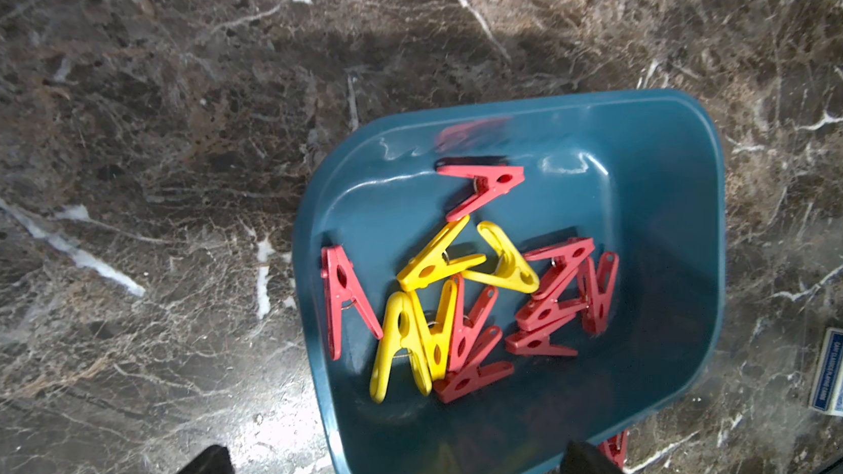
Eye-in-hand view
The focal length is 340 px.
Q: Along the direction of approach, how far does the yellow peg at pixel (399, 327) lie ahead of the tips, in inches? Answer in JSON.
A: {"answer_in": 4}
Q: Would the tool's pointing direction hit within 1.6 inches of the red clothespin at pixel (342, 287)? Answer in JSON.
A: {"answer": true}
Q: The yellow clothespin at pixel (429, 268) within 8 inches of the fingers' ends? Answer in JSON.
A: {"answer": true}
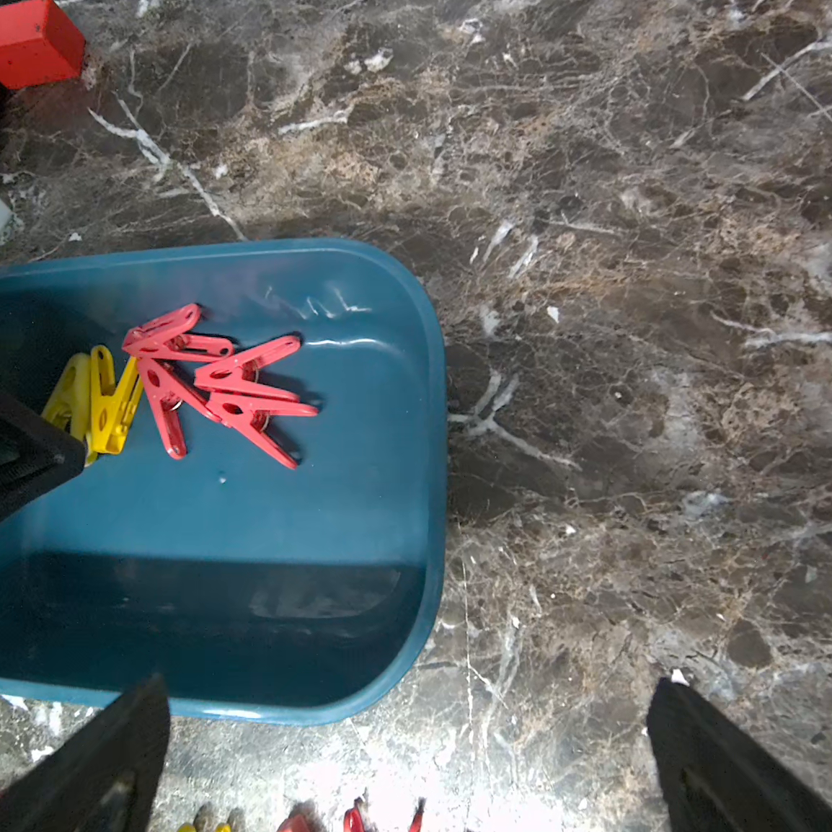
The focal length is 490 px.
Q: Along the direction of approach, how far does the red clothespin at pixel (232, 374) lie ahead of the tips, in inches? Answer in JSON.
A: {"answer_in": 7}
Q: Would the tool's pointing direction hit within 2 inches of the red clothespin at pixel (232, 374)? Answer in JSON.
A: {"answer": false}
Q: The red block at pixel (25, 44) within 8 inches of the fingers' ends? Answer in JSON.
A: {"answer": false}
